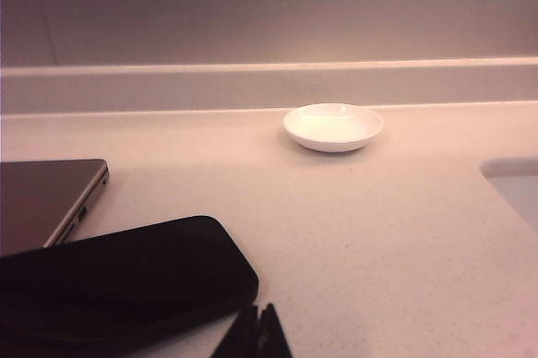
**Question:** Along the approach axis, how far is the phone near x=138, y=280 ahead of the jaws (cm)? Round it. Write numbers in words.
**Answer:** ten centimetres

**Question:** For the small white dish near x=333, y=126, what's the left/right correction for the gripper (cm)? Round it. Write numbers in words.
**Answer:** right: four centimetres

**Question:** Must the end effector translate rightward to align with the phone near x=138, y=280?
**Answer:** nope

**Question:** How far ahead of your fingertips is the small white dish near x=333, y=126, counting only the way the gripper faces (cm)? Round it. Write numbers in words.
**Answer:** thirty-four centimetres

